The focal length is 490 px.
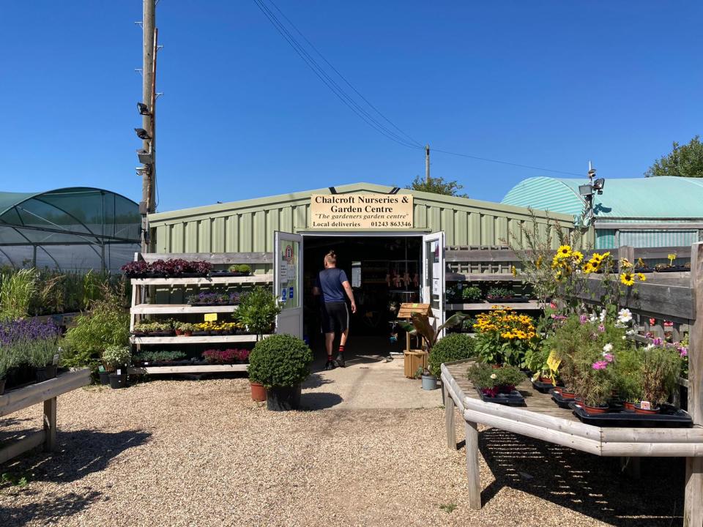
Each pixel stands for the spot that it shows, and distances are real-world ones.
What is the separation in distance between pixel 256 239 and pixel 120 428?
13.9 feet

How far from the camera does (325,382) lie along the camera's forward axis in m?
7.26

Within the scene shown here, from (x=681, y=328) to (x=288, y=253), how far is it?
584 cm

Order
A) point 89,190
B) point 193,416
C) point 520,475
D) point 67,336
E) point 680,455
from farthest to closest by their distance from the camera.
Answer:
point 89,190 > point 67,336 > point 193,416 > point 520,475 > point 680,455

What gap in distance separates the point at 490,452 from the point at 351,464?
1.25m

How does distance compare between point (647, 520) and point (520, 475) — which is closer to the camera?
point (647, 520)

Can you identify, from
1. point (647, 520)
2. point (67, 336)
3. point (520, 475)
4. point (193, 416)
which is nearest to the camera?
point (647, 520)

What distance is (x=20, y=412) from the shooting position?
19.3 ft

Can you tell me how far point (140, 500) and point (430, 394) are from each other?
394cm

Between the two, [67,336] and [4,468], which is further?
[67,336]

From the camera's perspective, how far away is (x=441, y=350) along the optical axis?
615 centimetres

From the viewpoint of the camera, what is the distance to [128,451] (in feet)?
14.5

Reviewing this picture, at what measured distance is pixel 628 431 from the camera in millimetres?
2596

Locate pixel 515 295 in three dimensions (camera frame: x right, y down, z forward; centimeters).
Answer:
(292, 57, 868)

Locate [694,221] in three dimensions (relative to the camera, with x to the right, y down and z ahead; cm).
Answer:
(975, -120, 1381)

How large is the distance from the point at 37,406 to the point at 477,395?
5.61 m

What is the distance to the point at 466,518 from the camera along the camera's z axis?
3152 millimetres

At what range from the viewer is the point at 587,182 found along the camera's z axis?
14266 millimetres

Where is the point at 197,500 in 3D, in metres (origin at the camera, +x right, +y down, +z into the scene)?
(-1.10, 1.69, 3.47)

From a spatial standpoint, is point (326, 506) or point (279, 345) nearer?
point (326, 506)

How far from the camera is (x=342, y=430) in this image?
4.96 meters

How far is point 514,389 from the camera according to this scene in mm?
3441

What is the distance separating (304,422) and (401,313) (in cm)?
326
